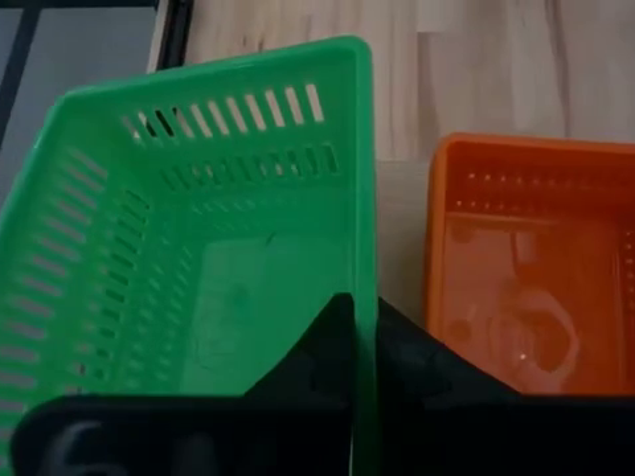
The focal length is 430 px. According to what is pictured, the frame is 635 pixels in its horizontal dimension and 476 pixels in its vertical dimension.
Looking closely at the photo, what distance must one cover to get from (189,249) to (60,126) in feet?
0.22

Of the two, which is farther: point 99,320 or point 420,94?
point 420,94

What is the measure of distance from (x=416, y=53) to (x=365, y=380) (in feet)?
1.38

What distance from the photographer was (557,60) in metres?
0.42

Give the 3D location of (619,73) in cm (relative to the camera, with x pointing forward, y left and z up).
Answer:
(41.1, -29.4, 16.0)

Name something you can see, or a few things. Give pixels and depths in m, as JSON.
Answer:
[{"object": "orange basket", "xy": [531, 278], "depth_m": 0.221}]

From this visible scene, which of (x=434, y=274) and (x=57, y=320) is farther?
(x=434, y=274)

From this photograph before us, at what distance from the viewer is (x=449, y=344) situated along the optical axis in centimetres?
21.6

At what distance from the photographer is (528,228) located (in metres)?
0.22

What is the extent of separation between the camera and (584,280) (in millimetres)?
216

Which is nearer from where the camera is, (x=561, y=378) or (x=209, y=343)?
(x=209, y=343)

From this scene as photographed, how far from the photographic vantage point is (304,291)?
17.0 cm

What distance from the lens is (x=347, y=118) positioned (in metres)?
0.15

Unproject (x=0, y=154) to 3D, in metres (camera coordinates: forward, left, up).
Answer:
(1.431, 1.058, 0.280)

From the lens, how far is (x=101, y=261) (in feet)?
0.53

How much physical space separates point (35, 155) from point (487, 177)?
18.0cm

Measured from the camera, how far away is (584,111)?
15.88 inches

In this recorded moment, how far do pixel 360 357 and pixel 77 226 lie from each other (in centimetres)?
12.0
